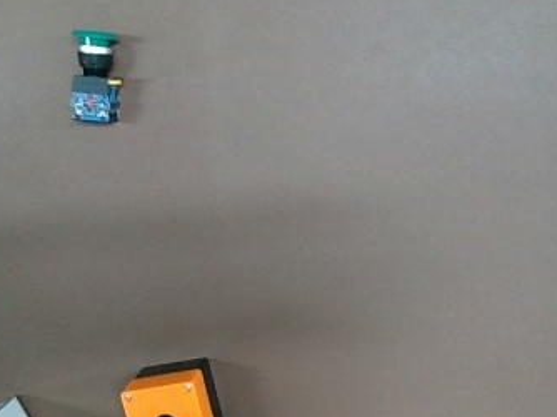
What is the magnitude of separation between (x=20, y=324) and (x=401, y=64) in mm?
458

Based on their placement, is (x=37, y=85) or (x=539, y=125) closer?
(x=539, y=125)

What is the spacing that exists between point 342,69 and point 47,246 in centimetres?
33.5

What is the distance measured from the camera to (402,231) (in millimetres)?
611

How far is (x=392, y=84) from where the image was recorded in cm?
59.3

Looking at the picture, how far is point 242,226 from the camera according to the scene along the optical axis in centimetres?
63.0

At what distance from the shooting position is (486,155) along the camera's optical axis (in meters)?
0.59

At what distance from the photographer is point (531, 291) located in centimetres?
60.3

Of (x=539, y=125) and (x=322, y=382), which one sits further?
(x=322, y=382)

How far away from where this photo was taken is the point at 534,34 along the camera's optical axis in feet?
1.87

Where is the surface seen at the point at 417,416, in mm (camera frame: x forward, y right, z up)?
(637, 143, -213)

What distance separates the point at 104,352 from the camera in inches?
26.27

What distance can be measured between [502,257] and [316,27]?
274mm

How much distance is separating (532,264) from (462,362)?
0.12m

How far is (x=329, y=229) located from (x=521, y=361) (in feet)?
0.76

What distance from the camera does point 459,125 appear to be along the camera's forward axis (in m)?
0.59

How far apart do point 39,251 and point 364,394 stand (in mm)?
357

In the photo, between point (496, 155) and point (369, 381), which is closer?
point (496, 155)

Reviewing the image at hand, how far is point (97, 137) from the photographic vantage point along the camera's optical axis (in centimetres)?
63.5

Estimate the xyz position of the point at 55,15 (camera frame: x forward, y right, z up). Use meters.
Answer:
(0.622, -0.200, 0.173)

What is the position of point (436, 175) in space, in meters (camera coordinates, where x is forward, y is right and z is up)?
(0.600, 0.148, 0.030)
